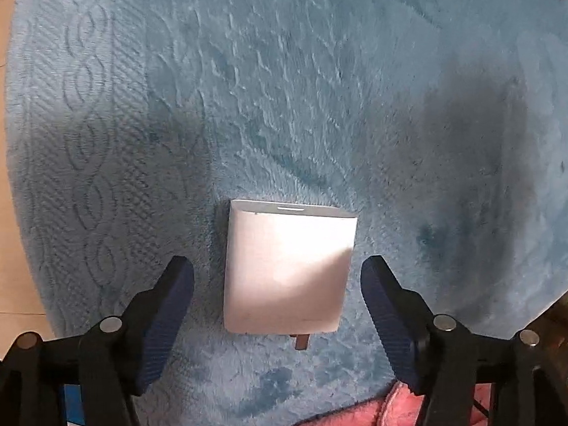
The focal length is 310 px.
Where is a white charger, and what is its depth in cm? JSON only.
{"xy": [287, 271], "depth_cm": 11.6}
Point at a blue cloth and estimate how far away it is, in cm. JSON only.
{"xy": [274, 71], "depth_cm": 14.7}
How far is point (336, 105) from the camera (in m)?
0.155
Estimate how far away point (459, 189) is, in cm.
17.6
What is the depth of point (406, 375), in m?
0.066
